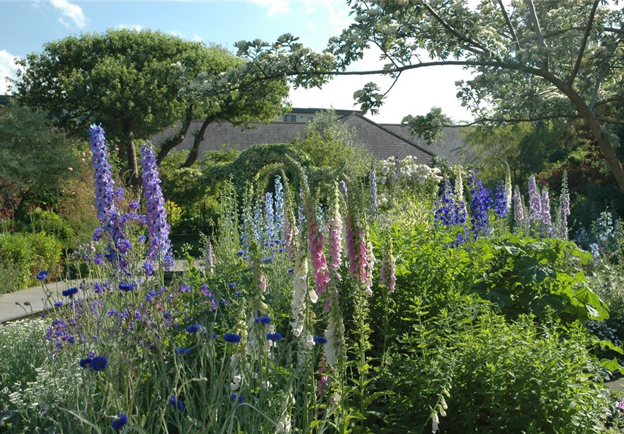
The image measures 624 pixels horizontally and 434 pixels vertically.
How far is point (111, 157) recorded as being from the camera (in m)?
19.0

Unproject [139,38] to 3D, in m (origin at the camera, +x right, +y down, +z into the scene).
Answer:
(-6.91, -7.16, 23.64)

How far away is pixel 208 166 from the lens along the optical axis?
25594mm

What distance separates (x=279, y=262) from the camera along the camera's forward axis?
231 inches

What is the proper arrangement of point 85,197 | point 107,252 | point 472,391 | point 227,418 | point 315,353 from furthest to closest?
point 85,197 > point 107,252 > point 472,391 > point 315,353 > point 227,418

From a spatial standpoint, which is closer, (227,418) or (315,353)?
(227,418)

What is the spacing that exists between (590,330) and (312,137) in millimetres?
20840

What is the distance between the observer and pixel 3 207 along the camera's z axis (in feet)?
49.3

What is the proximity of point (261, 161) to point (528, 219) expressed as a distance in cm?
888

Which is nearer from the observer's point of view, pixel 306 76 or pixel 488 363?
pixel 488 363

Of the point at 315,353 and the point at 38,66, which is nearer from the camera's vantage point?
the point at 315,353

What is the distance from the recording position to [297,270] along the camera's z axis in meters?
2.82

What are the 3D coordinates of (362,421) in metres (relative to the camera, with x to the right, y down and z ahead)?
(0.26, 1.04, 3.00)

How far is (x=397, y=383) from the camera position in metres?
3.13

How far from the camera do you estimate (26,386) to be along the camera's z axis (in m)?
3.55

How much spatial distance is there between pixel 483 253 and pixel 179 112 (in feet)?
67.5

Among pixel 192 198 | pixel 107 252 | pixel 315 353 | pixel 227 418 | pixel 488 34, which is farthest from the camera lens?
pixel 192 198

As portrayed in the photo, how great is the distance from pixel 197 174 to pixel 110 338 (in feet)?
69.1

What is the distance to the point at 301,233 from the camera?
9.71 ft

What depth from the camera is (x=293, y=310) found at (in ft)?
9.44

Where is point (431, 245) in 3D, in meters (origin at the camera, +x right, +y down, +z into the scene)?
(0.90, 0.22, 4.46)

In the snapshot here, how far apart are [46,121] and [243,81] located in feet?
53.6

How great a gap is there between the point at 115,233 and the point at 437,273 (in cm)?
231
